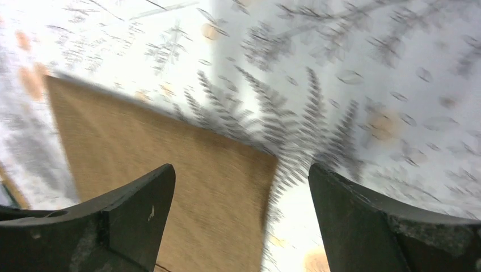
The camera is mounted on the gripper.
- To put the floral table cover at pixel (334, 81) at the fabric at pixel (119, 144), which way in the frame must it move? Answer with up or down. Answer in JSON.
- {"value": "down"}
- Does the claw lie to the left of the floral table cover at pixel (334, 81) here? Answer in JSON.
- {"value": true}
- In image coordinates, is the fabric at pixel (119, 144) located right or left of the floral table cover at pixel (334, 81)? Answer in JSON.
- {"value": "left"}
